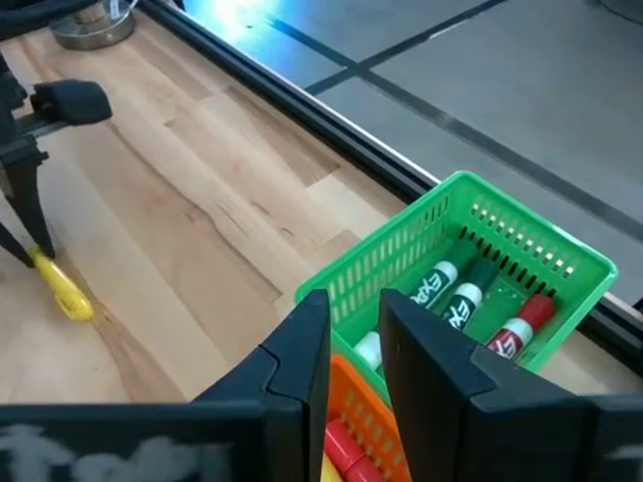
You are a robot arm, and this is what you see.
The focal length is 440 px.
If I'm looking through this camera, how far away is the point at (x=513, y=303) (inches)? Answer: about 11.4 inches
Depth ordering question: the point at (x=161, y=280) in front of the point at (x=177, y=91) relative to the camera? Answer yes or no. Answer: yes
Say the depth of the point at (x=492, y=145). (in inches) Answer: about 68.2 inches
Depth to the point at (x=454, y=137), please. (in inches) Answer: about 69.5 inches
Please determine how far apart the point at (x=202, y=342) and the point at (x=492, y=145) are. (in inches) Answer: about 66.8 inches
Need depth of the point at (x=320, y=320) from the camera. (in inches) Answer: about 3.4 inches
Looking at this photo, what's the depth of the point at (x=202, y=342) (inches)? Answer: about 11.1 inches
